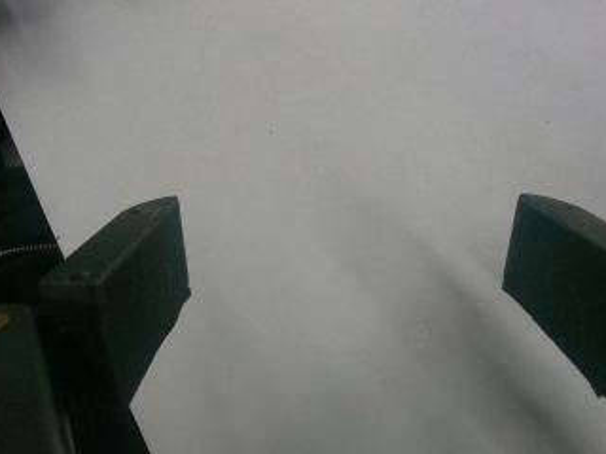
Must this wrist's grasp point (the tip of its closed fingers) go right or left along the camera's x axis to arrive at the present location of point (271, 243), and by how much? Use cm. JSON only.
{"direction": "left", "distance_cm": 2.5}

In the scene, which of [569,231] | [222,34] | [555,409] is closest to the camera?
[569,231]

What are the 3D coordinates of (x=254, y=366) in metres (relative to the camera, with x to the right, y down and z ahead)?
(-0.017, 0.049, 0.147)

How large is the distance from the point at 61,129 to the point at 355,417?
0.745ft

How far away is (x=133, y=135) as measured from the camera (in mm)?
220

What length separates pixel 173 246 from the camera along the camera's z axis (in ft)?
0.31

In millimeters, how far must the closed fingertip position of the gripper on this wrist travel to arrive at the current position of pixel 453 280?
45

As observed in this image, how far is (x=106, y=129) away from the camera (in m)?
0.23

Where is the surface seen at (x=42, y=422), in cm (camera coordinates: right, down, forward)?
(-3.0, 2.3, 4.8)

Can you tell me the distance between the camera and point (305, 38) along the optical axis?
0.21 metres

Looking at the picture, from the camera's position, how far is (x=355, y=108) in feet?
0.58

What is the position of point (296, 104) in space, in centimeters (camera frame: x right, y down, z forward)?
(-0.3, -5.6, 19.0)

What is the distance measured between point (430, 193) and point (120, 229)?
0.352 feet

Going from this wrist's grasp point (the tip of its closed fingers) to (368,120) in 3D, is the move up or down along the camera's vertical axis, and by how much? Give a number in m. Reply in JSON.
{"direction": "up", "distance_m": 0.052}

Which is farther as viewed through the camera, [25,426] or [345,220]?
[345,220]

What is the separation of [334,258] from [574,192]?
3.33 inches

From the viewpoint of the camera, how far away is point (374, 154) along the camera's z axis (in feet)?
0.54

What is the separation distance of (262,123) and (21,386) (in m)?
0.16

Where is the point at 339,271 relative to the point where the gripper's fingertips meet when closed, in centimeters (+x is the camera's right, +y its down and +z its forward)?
(0.1, 1.0, 3.8)

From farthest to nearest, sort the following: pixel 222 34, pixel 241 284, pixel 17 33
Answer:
pixel 17 33, pixel 222 34, pixel 241 284

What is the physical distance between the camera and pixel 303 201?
6.60 inches

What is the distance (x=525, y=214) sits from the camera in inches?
3.55

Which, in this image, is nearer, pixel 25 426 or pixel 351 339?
pixel 25 426

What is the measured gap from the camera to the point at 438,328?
0.429 ft

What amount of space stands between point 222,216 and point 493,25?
5.57 inches

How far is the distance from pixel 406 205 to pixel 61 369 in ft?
0.39

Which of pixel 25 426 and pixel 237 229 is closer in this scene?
pixel 25 426
